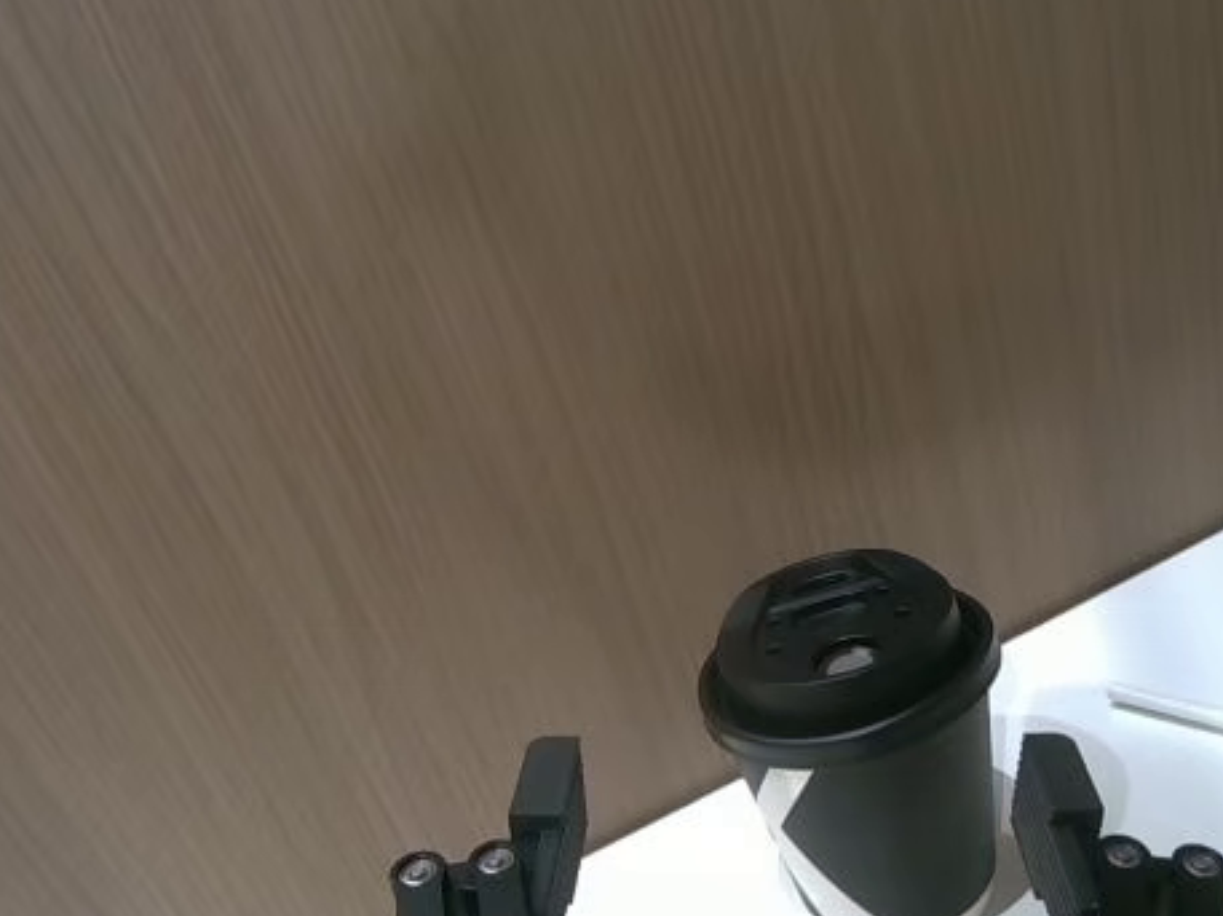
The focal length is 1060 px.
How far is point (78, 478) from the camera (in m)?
0.307
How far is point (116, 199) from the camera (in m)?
0.291
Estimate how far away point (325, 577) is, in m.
0.344
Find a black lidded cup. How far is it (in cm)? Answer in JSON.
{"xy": [873, 791], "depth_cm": 28.7}
